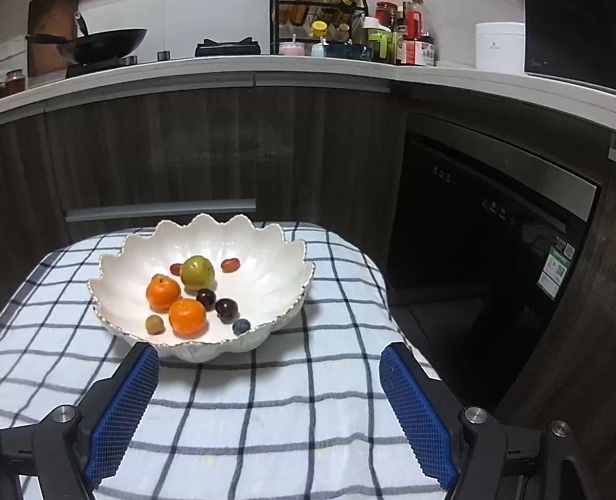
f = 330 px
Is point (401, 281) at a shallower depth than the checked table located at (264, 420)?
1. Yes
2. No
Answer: 2
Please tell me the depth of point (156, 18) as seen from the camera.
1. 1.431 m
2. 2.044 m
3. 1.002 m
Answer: 3
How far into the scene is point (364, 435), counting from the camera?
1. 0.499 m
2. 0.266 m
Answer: 2
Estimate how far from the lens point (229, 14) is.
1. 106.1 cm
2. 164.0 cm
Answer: 1
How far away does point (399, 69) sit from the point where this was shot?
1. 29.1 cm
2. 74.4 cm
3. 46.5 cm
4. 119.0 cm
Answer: 2
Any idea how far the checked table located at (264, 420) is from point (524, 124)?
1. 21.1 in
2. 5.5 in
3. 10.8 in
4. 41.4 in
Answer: 1
